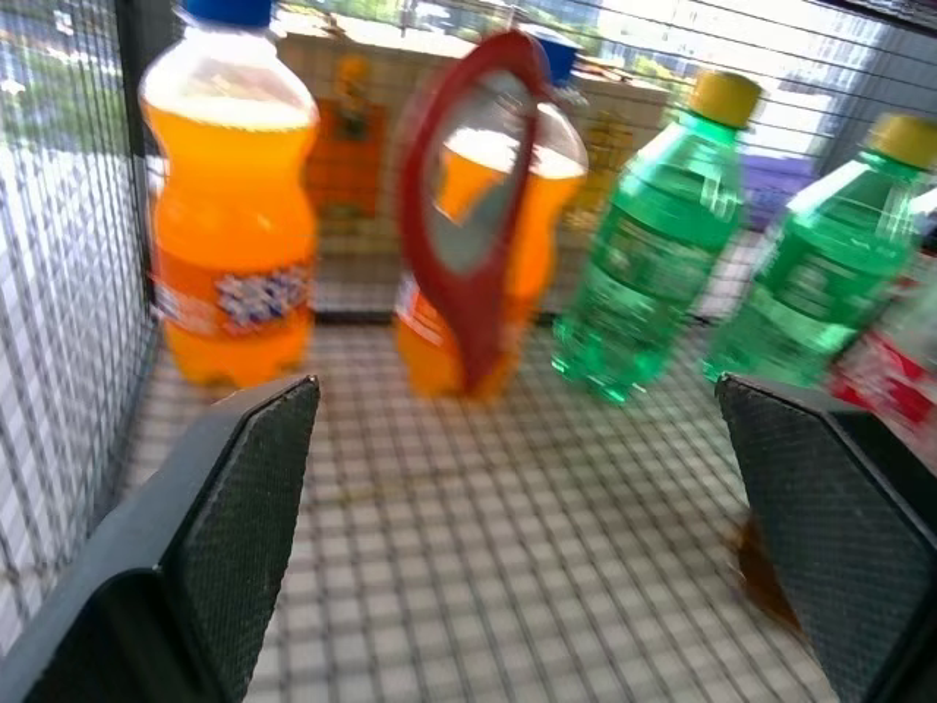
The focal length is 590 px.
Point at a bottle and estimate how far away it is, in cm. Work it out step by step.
Location: (232, 117)
Endpoints: (161, 193), (303, 193)
Span in pixels = 303 - 161 = 142 px
Actual span ~ 4.9 cm
Distance from the camera = focal length * actual span / span in pixels = 590 * 4.9 / 142 = 20.4 cm
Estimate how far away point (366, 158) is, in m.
0.34
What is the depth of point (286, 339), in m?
0.24
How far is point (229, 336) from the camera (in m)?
0.22
